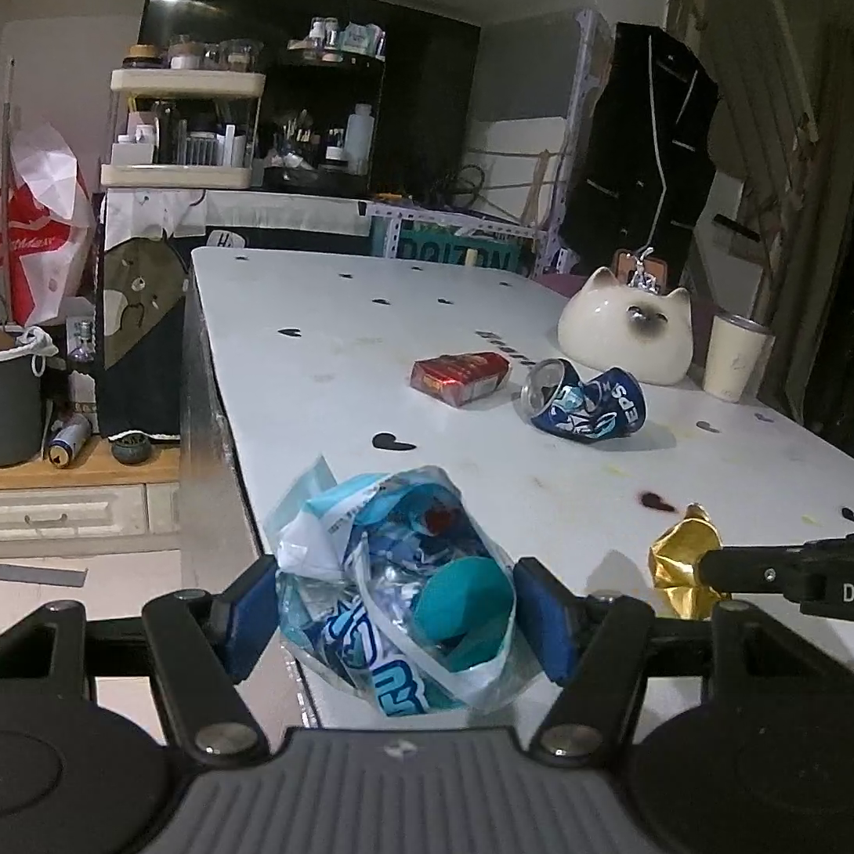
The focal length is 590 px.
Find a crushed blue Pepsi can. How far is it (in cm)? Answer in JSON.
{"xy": [602, 407], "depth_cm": 45.6}
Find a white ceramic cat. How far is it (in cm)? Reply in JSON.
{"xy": [611, 325], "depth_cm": 64.9}
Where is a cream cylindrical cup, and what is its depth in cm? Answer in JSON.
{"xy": [737, 339], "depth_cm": 62.6}
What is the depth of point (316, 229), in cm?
120.4
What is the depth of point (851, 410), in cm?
213.7
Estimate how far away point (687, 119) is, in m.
1.23
